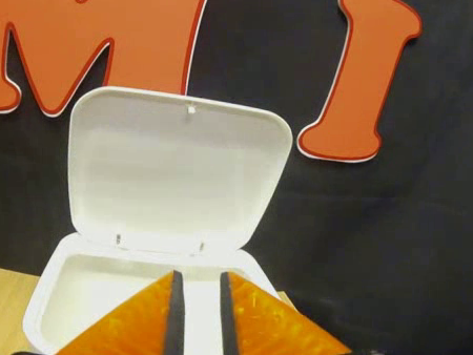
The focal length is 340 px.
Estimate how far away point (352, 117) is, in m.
0.484
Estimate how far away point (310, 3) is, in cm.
42.1
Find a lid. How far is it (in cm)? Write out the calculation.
Pixel: (177, 157)
Edges: (68, 162), (274, 187)
Apparent span = √((274 - 68)² + (187 - 162)²) = 208 px
Physical span ≈ 20.9 cm
Distance = focal length × physical span / apparent span = 340 × 20.9 / 208 = 34.2 cm
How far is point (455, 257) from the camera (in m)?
0.477
